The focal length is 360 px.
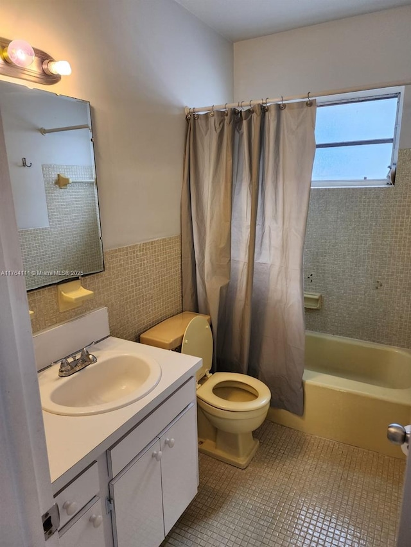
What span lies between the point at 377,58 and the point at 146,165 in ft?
5.53

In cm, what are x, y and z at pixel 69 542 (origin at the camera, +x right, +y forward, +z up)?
(-40, 104, -78)

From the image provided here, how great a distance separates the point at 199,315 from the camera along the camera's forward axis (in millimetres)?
2264

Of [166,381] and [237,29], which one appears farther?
[237,29]

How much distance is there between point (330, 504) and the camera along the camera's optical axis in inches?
70.9

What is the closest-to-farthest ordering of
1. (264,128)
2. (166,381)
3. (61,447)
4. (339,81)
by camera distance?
(61,447) < (166,381) < (264,128) < (339,81)

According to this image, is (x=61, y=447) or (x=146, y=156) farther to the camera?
(x=146, y=156)

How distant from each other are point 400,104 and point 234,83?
1.21 meters

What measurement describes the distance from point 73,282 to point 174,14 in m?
1.66

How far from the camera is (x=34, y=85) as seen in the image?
137 centimetres

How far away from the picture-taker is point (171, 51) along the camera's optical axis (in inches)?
81.8

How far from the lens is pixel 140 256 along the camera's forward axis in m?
1.99

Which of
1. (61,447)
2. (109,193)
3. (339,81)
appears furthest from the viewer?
(339,81)

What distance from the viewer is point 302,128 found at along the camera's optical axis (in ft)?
6.52

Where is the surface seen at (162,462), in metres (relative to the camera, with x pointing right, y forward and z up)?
(-0.17, 1.43, -0.75)

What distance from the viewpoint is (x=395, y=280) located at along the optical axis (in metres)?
2.55

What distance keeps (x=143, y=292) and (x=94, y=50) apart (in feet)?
3.94

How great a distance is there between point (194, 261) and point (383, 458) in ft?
5.37

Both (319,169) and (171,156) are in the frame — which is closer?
(171,156)

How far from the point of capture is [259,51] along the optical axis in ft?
8.70

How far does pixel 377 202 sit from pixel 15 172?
2.25m

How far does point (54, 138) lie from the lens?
1.48 meters

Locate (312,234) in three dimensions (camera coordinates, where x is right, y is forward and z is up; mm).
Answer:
(834, 2799, 306)
